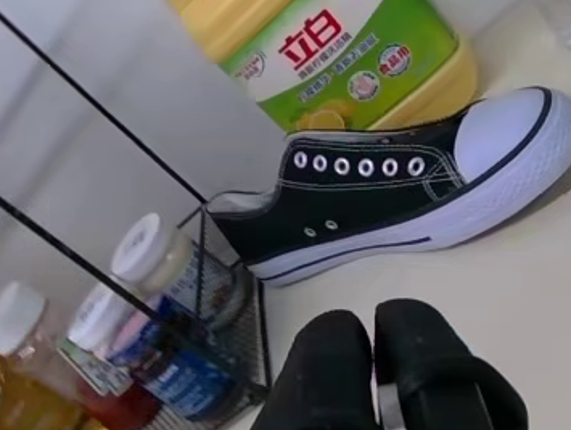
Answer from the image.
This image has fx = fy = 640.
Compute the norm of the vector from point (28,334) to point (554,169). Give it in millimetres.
368
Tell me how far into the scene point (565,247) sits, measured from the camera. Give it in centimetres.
31.7
